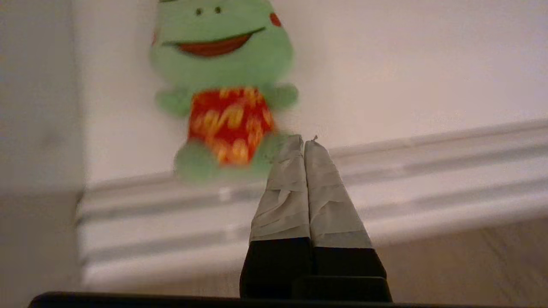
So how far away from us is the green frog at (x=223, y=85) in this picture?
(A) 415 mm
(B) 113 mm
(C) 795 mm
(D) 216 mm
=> D
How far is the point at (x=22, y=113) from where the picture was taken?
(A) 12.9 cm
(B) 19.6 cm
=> B
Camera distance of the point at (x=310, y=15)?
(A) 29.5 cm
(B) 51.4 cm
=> A
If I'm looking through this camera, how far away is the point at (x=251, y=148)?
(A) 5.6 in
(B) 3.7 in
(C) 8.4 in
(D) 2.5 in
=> C
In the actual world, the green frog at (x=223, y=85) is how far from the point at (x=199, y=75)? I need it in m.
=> 0.020 m
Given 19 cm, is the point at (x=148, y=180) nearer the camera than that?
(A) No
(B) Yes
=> A
